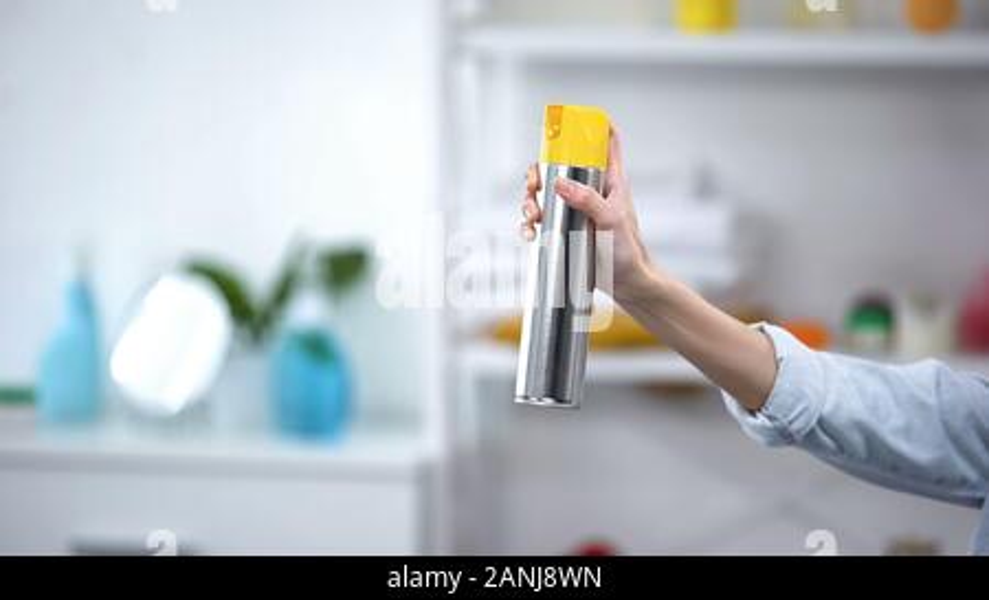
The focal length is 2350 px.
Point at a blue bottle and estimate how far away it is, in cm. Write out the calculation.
Pixel: (71, 361)
Endpoints: (64, 423), (82, 278)
Size in pixels = √((82 − 64)² + (423 − 278)²) = 146 px
True size ≈ 25.1 cm
Depth = focal length × true size / size in pixels = 2350 × 25.1 / 146 = 404.0 cm
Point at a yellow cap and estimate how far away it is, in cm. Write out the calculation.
Pixel: (576, 137)
Endpoints: (543, 126), (607, 146)
Size in pixels = √((607 − 543)² + (146 − 126)²) = 67 px
True size ≈ 5.7 cm
Depth = focal length × true size / size in pixels = 2350 × 5.7 / 67 = 199.9 cm
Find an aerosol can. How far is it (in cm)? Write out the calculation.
Pixel: (561, 262)
Endpoints: (548, 405), (576, 106)
Size in pixels = √((576 − 548)² + (405 − 106)²) = 300 px
True size ≈ 25.5 cm
Depth = focal length × true size / size in pixels = 2350 × 25.5 / 300 = 199.8 cm
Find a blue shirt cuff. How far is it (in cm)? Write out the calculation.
Pixel: (785, 394)
Endpoints: (770, 445), (798, 341)
Size in pixels = √((798 − 770)² + (445 − 341)²) = 108 px
True size ≈ 10.4 cm
Depth = focal length × true size / size in pixels = 2350 × 10.4 / 108 = 226.3 cm
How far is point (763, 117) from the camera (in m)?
4.083
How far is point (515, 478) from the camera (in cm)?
426.1
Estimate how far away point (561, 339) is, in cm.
197.4
